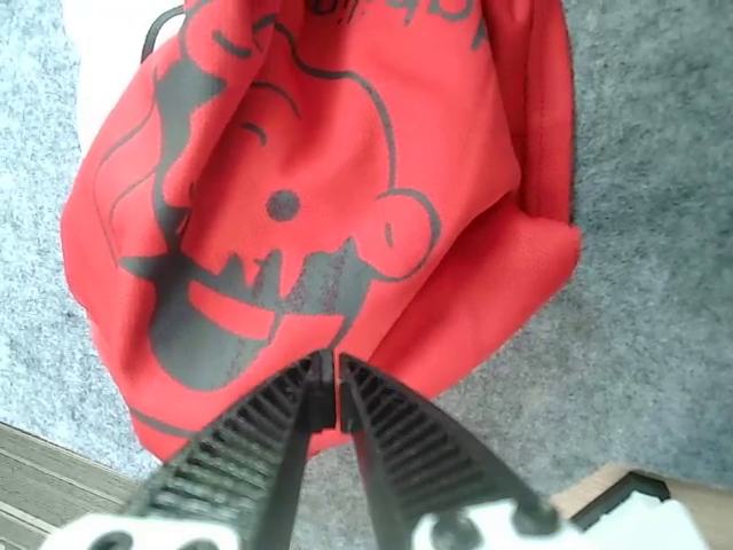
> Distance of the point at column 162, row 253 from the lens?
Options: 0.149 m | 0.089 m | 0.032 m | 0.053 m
0.149 m
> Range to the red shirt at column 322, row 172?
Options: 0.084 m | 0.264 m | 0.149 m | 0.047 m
0.149 m
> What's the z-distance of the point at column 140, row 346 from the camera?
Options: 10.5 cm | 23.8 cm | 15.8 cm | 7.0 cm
15.8 cm
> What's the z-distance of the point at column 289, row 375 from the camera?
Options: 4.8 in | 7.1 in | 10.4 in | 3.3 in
4.8 in
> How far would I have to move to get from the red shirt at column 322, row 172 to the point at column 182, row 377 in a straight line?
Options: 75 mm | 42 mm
75 mm
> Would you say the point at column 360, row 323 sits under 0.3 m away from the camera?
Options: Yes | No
Yes
